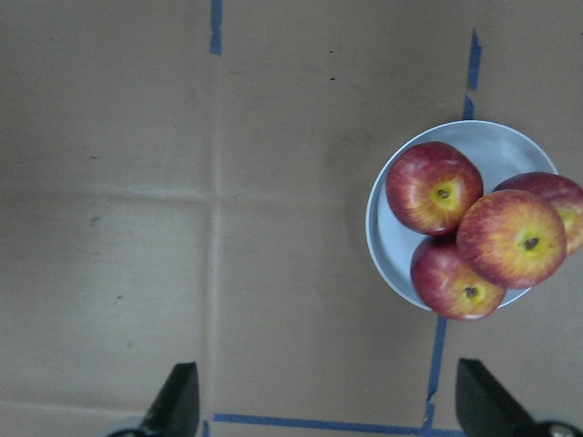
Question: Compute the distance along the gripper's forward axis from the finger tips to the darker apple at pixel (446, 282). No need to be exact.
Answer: 19 cm

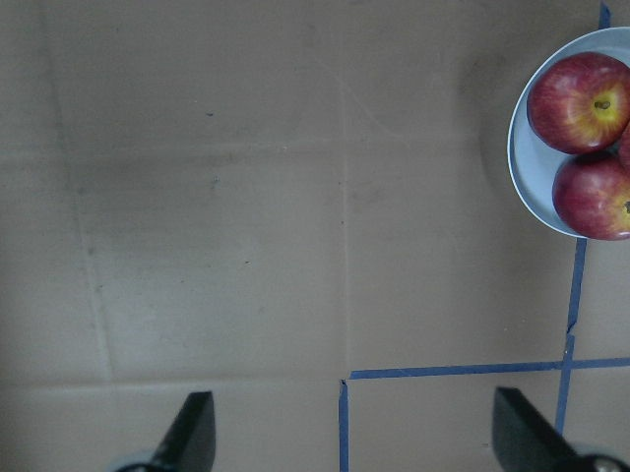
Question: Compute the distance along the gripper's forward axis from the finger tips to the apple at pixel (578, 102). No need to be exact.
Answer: 20 cm

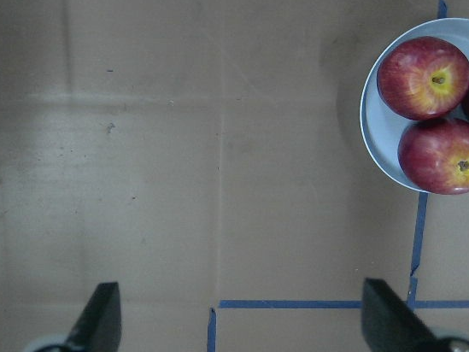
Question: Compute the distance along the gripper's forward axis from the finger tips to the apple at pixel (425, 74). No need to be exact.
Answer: 21 cm

